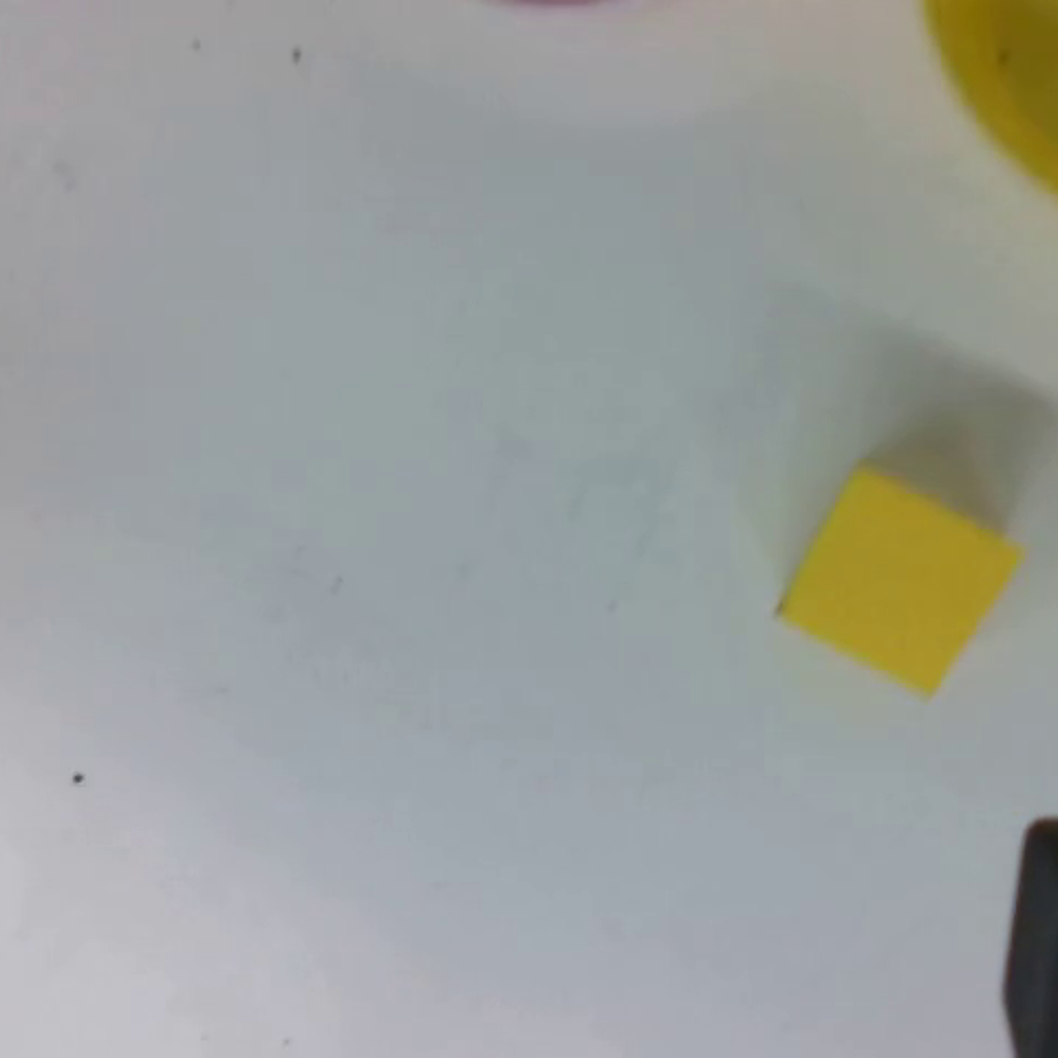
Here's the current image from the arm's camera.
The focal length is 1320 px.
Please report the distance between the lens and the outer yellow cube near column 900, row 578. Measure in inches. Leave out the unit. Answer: 10.0
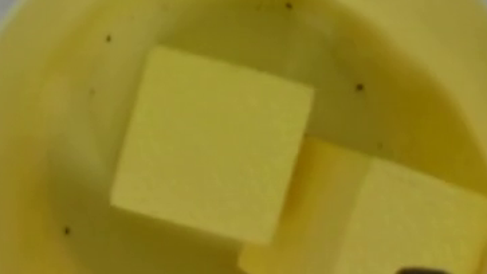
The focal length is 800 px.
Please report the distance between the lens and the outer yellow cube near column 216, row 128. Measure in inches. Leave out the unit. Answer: 7.4
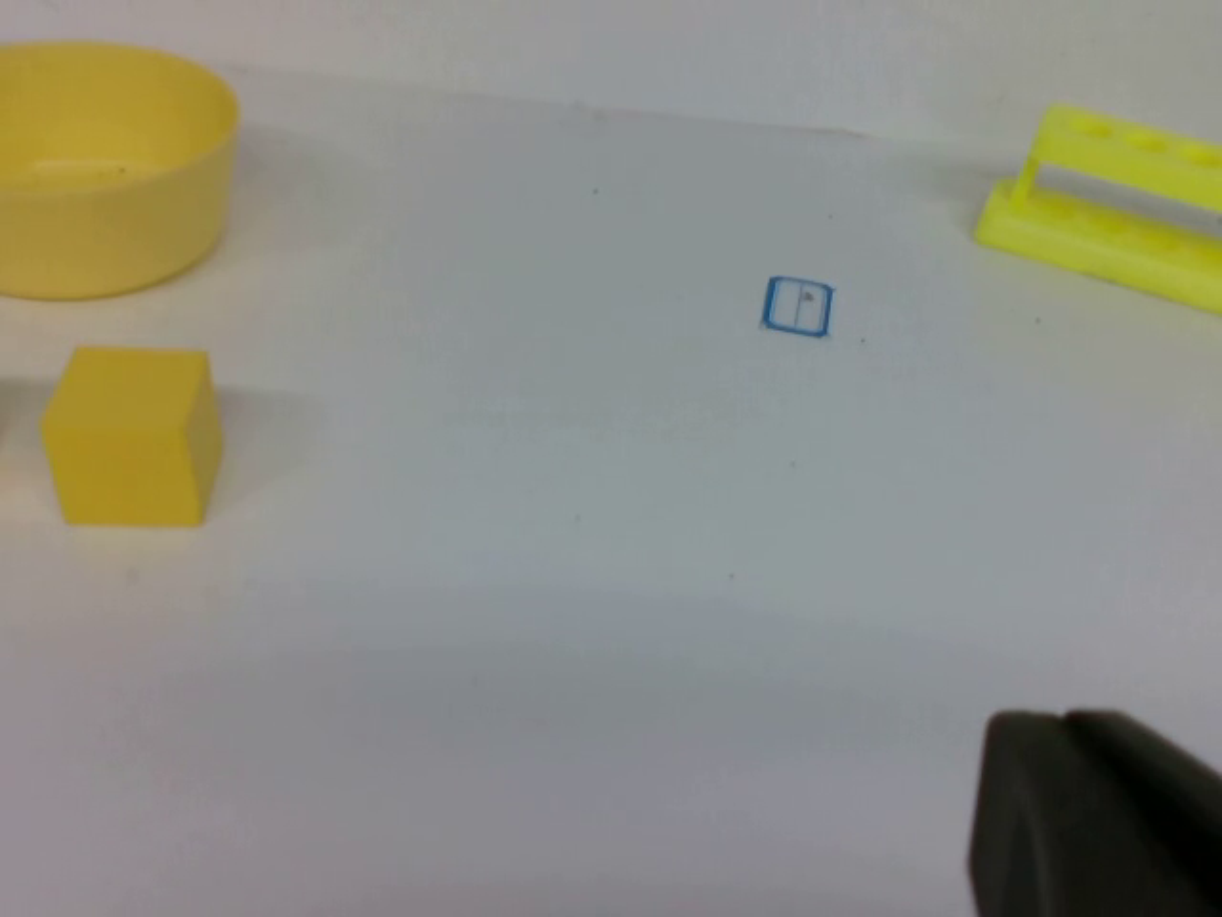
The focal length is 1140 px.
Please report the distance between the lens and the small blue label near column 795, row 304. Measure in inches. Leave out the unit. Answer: 17.8
